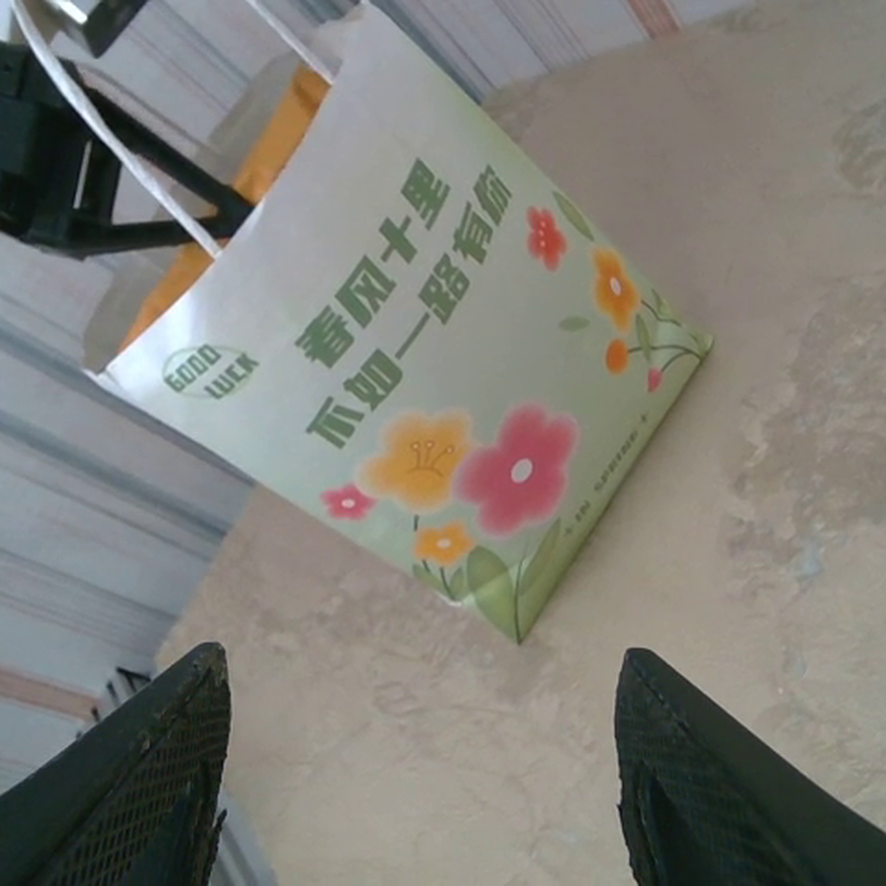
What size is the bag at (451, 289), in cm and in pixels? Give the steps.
Actual size: about 17.9 cm
Edges: (303, 506), (535, 168)
Size in pixels = sqrt((535 - 303)^2 + (506 - 168)^2) = 410 px
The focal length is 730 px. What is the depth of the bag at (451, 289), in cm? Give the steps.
Distance from the camera = focal length * actual size / size in pixels = 730 * 17.9 / 410 = 31.9 cm
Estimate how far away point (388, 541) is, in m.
0.34
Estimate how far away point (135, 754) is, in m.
0.07
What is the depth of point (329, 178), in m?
0.25
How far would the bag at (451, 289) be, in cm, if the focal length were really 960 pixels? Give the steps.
Distance from the camera = focal length * actual size / size in pixels = 960 * 17.9 / 410 = 41.9 cm
